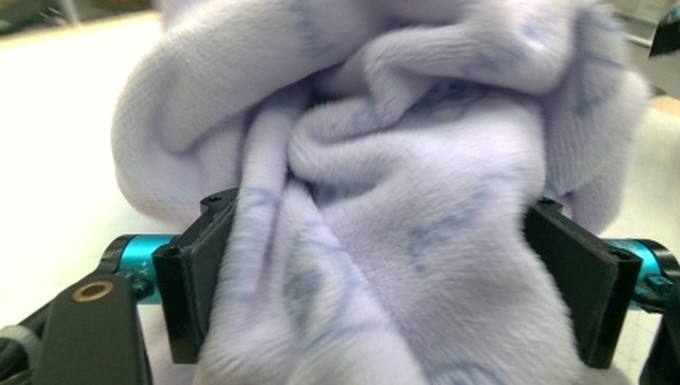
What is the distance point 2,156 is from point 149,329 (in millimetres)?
141

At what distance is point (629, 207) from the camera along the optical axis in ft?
0.671

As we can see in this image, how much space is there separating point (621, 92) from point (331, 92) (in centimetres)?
7.2

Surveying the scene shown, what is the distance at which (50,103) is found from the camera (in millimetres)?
207

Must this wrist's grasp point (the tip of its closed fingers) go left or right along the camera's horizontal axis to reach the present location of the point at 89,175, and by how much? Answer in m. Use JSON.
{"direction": "left", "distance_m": 0.134}

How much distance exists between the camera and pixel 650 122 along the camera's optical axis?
286mm

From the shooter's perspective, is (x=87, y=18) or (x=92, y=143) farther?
(x=87, y=18)

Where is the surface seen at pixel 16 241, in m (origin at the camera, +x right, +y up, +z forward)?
(-0.132, -0.020, 0.141)

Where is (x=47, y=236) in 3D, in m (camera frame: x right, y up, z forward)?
(-0.123, -0.019, 0.145)

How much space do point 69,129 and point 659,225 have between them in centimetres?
33.7

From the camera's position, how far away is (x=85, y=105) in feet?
0.691

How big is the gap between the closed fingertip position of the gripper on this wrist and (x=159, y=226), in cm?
9.8

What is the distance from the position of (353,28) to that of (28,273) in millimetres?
150

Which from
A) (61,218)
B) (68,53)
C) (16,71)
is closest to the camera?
(61,218)

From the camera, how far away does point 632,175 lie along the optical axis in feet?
0.749

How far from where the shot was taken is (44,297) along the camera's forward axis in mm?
127

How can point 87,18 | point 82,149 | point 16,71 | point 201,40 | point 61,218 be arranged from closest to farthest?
point 201,40 < point 61,218 < point 82,149 < point 16,71 < point 87,18

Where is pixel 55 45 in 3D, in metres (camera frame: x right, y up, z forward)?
(-0.212, 0.109, 0.257)

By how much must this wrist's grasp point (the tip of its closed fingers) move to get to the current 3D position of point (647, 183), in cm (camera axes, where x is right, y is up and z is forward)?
(19.0, 1.3, 11.1)

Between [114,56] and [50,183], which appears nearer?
[50,183]

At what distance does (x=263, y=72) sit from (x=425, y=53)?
0.040 metres

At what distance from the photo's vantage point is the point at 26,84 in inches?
8.59

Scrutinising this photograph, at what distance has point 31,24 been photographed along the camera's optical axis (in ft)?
5.201

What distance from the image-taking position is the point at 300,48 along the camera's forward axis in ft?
0.282

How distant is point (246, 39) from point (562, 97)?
0.261ft

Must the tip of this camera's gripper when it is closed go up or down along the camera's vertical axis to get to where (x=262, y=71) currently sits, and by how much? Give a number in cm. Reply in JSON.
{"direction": "up", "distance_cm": 3.8}

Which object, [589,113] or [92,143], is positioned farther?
[92,143]
